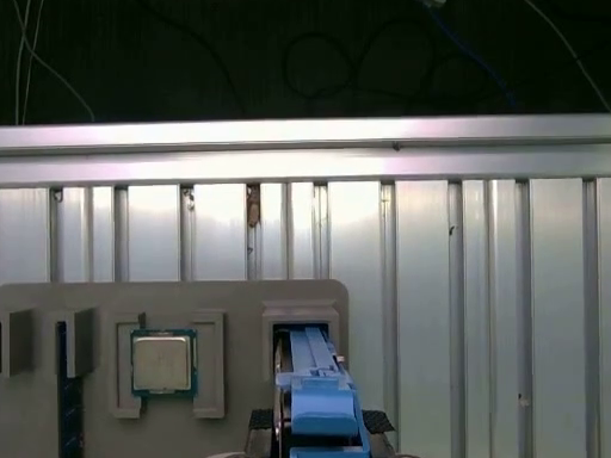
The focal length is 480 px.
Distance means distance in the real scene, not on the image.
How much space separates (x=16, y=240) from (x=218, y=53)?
0.949 m

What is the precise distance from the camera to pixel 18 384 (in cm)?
26.5

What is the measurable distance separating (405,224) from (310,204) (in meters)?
0.057

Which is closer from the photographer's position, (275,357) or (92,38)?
(275,357)

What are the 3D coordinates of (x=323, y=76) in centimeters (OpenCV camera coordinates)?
(4.2, -35.6, 112.6)

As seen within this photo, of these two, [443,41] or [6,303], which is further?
[443,41]

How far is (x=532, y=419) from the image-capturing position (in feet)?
0.918

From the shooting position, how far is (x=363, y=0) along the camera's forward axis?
1.130 meters

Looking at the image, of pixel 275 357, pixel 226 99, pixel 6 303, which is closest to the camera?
pixel 275 357

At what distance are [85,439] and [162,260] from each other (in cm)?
11.4

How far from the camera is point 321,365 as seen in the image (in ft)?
0.554

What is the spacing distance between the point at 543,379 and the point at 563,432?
0.033 meters

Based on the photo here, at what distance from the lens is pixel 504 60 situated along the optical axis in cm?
113.5

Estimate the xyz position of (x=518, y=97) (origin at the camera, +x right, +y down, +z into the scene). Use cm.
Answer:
(49.7, -30.8, 113.4)

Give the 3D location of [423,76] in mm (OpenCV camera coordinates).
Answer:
(273, -355, 1129)

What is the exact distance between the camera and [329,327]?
23.7cm

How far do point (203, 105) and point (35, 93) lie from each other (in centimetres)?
41.3

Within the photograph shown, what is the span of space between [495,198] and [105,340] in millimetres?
243

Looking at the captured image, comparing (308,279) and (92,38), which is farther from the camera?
(92,38)

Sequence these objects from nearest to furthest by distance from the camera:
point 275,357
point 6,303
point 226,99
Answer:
1. point 275,357
2. point 6,303
3. point 226,99

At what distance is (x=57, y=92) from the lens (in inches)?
44.13

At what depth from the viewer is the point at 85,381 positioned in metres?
0.265

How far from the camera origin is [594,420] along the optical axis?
11.09 inches
